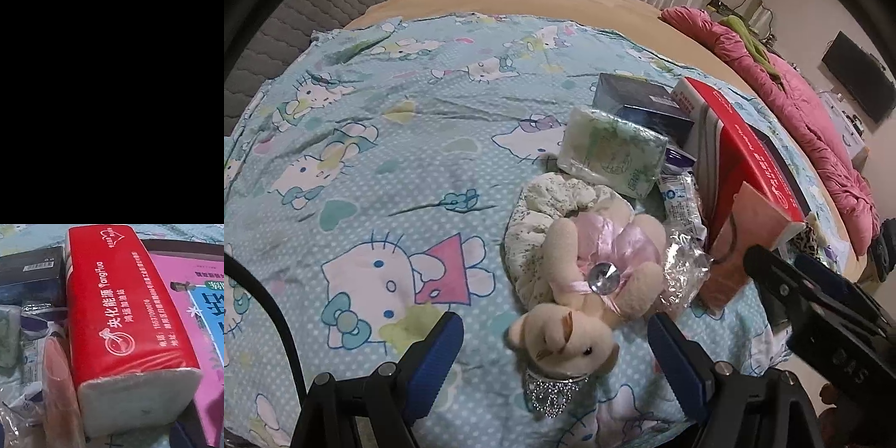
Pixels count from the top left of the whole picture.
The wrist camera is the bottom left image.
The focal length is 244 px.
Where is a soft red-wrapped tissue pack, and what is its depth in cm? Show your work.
Position in the image: (125, 331)
Edges: (68, 334), (179, 315)
Size in pixels = √((179 − 68)² + (334 − 315)²) = 113 px
True size ≈ 7.0 cm
Distance from the camera = focal length × true size ÷ size in pixels = 244 × 7.0 ÷ 113 = 15.1 cm
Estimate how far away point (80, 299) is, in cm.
15.6
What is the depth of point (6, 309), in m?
0.19
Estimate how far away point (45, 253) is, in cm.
23.9
